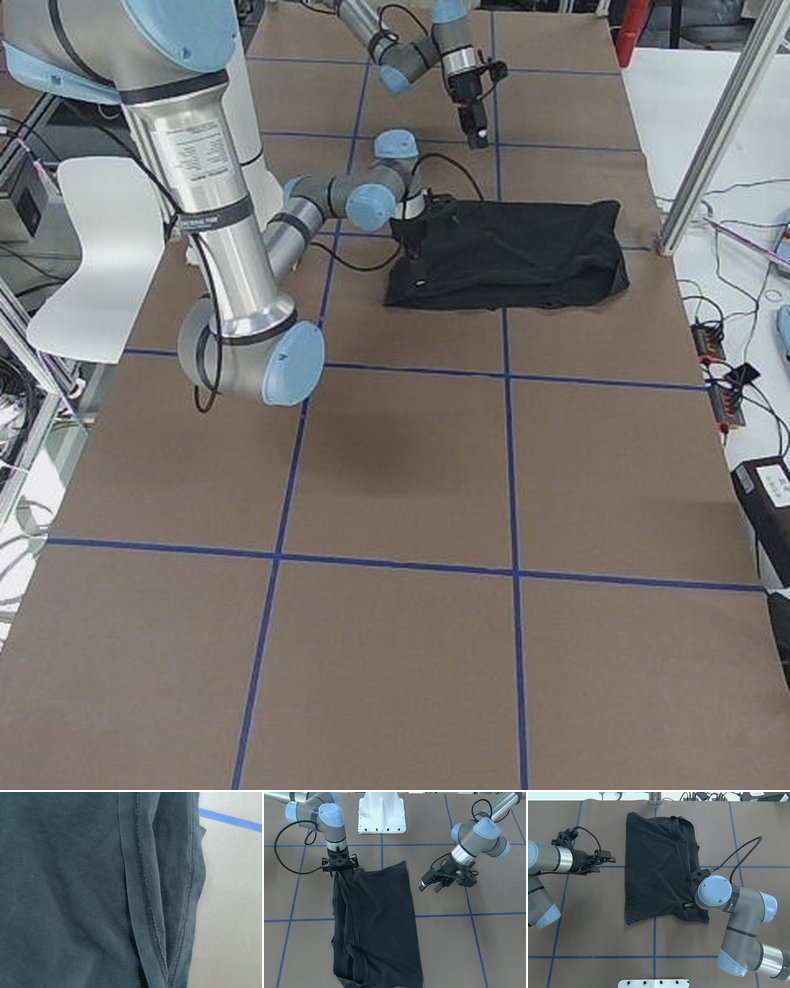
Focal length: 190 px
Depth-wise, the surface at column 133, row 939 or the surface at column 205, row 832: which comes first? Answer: surface at column 133, row 939
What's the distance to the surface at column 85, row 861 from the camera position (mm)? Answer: 191
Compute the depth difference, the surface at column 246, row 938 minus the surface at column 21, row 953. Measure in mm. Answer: 39
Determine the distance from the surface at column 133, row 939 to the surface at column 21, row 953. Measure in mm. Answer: 100
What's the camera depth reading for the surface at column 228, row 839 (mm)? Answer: 219
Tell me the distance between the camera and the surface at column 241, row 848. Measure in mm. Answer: 219
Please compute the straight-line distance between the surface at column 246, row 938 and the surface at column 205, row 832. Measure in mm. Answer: 127
